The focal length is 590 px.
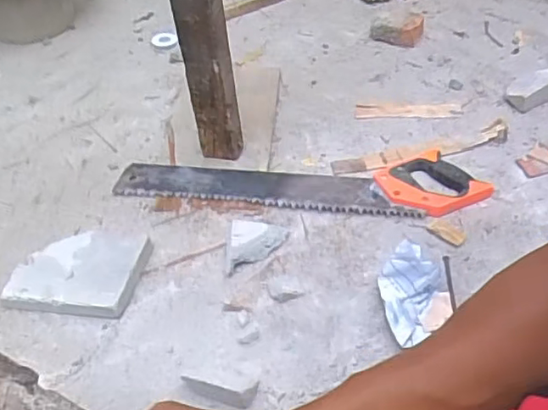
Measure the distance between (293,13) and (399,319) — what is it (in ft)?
2.663

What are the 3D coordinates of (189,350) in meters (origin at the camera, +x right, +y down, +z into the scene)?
(-0.096, 0.169, 0.728)

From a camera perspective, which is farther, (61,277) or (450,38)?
(450,38)

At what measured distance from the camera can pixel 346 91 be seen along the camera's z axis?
104.6 cm

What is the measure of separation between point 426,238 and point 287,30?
2.050ft

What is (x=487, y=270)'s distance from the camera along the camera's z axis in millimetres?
758

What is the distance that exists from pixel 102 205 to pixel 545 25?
0.925 m

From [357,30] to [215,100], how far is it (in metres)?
0.489

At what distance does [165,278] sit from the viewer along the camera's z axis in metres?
0.806

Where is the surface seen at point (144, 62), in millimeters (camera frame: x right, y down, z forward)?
(-251, -282, 1174)

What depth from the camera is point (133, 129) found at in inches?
40.96

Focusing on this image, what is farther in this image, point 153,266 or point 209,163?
point 209,163

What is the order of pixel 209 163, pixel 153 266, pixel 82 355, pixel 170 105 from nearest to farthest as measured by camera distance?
pixel 82 355, pixel 153 266, pixel 209 163, pixel 170 105

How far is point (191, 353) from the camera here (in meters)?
0.723

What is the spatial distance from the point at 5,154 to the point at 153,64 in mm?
309

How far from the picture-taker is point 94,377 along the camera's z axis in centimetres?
72.3

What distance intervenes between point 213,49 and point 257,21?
1.631ft

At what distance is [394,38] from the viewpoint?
1143mm

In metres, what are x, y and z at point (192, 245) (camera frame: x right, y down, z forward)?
(-0.111, 0.054, 0.850)

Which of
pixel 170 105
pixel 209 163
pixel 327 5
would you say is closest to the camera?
pixel 209 163

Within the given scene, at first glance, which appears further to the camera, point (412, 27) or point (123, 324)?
point (412, 27)

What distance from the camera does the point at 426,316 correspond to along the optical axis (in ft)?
2.322

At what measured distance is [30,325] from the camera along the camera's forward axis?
78.5 centimetres
